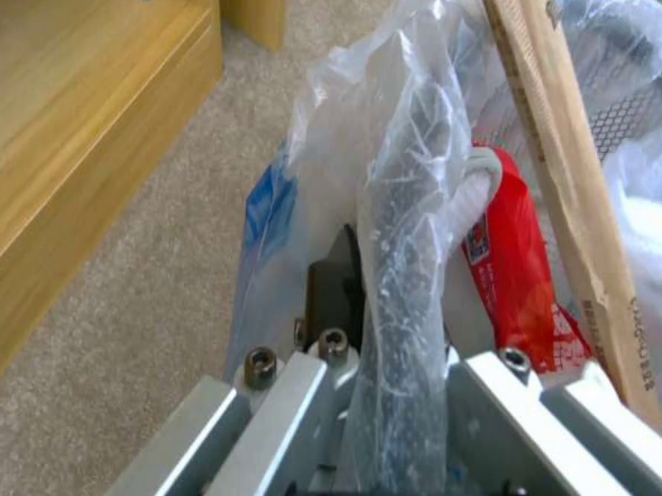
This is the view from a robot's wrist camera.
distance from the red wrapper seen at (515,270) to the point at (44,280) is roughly 16.0 inches
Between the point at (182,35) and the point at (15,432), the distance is 13.9 inches.
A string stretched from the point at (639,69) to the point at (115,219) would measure 18.2 inches.
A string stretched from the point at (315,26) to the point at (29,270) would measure 19.1 inches.
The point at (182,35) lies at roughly 17.1 inches from the camera.
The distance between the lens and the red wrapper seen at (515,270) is 6.4 inches.
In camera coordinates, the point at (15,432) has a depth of 12.8 inches.
